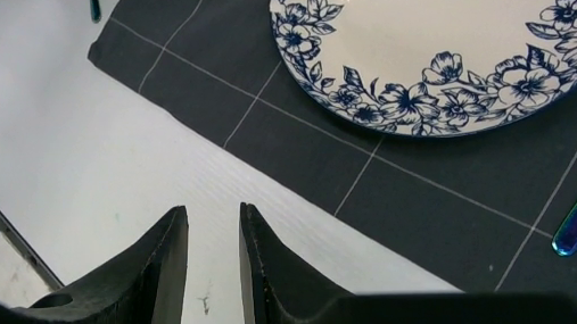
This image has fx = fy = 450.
What's the left-right separation from the fingertips to the dark grid-lined cloth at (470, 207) (cm)? Positive means right. 14.9
Is the thin shiny blue stick at (574, 227) sitting left or right of the fingertips? right
Fingertips to the blue floral plate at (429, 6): how far (cm)? 23.6
how far forward along the tool axis is the thin shiny blue stick at (574, 227) relative to the finger tips
(in cm) 4.4
In the approach direction, what's the distance between the fingertips and the dark grid-lined cloth (cm)? 6.6
